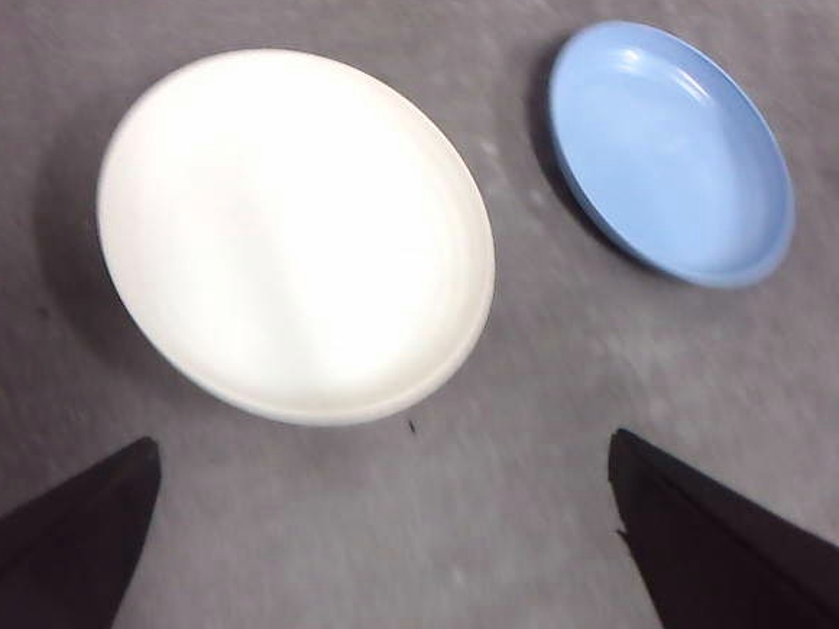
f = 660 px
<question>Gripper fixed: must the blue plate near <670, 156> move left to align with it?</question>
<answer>Yep</answer>
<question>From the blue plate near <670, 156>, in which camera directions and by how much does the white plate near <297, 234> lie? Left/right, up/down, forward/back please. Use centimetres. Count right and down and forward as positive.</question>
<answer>(-25.6, +6.9, -13.0)</answer>
